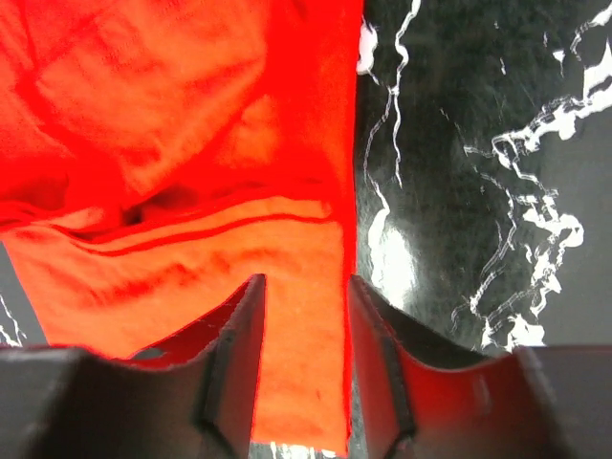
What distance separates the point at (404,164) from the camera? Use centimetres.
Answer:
19.5 centimetres.
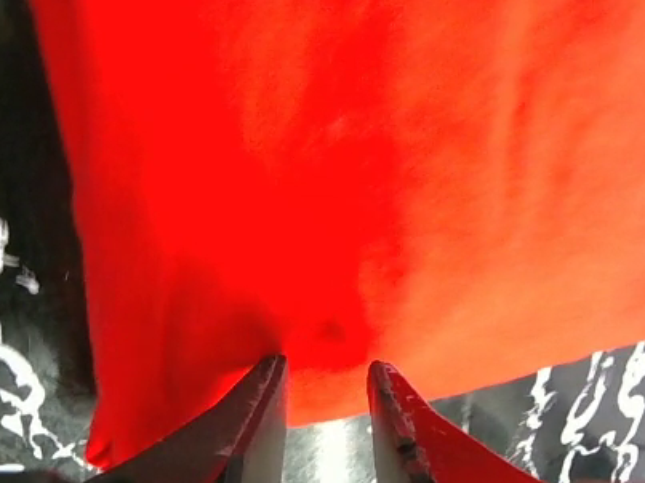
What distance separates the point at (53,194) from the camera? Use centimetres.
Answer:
13.9 centimetres.
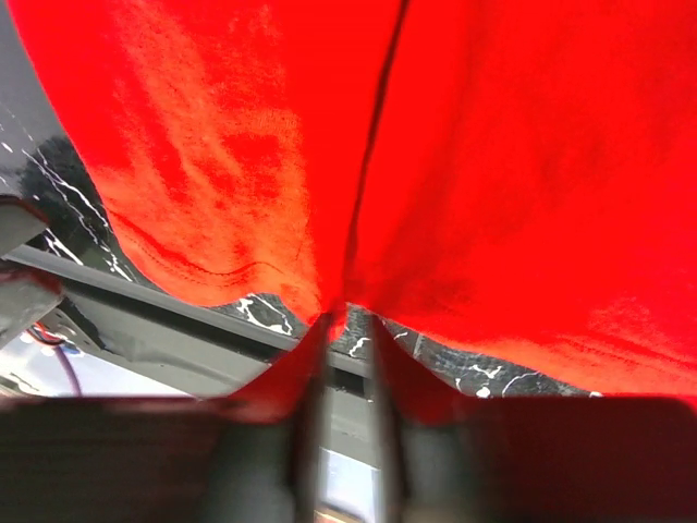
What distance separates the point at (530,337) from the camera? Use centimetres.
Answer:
13.1 centimetres.
